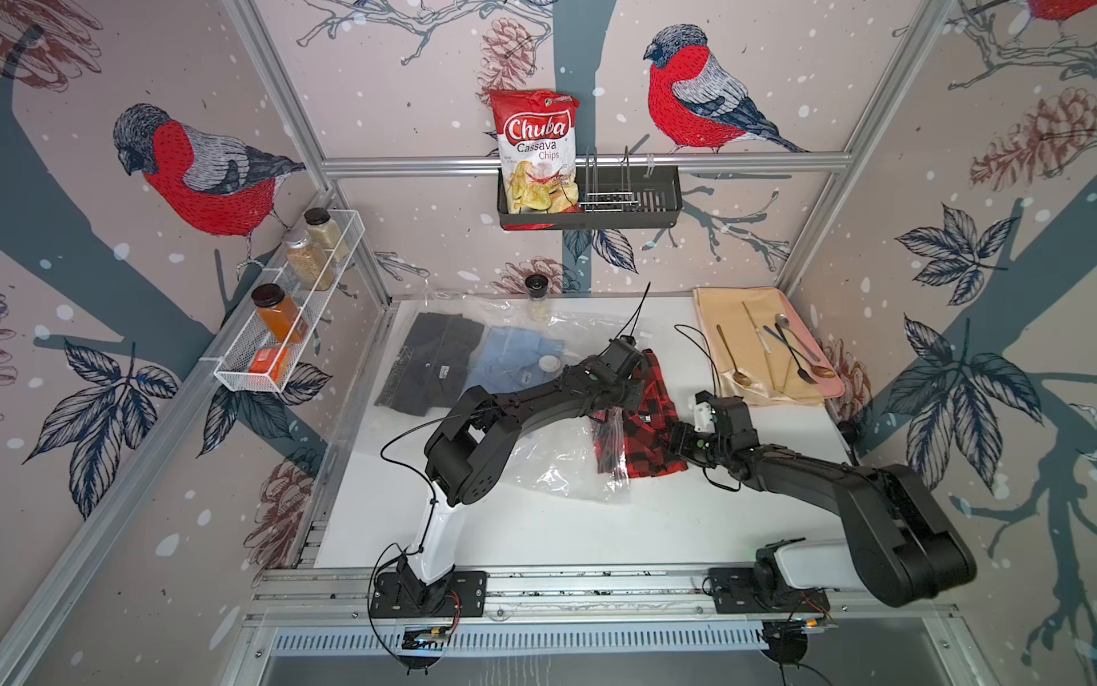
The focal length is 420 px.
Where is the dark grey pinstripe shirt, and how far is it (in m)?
(430, 368), 1.032 m
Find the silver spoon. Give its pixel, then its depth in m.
(782, 321), 1.154 m
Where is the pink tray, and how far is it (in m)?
(830, 383), 1.024 m
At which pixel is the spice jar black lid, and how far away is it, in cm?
(323, 231), 82.1 cm
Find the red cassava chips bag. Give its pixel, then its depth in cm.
(536, 130), 83.0 cm
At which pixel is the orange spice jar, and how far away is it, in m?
(277, 311), 0.669 m
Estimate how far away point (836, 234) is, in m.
1.03
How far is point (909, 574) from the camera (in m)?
0.42
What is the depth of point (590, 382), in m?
0.70
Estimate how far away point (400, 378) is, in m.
1.00
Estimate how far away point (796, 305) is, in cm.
118.8
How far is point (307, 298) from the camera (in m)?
0.74
